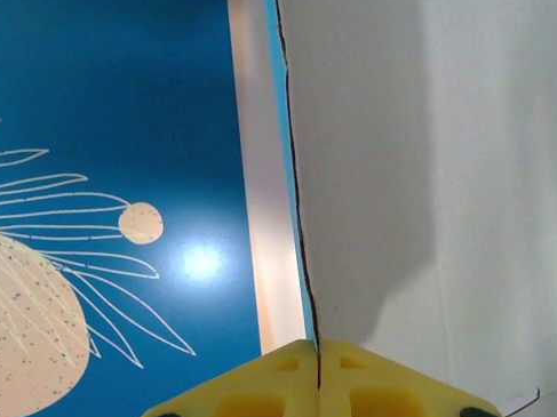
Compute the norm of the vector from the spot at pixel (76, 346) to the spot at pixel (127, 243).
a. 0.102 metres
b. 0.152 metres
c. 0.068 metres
a
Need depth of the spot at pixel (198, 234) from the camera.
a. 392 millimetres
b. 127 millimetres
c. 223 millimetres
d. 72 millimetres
a
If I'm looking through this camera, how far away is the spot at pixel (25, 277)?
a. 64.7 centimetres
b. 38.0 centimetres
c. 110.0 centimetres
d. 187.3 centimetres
b
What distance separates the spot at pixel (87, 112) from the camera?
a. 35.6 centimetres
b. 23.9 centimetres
a
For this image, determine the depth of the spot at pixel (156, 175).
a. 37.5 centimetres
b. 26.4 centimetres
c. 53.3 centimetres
a
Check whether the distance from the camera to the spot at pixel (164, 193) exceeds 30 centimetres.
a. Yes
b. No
a
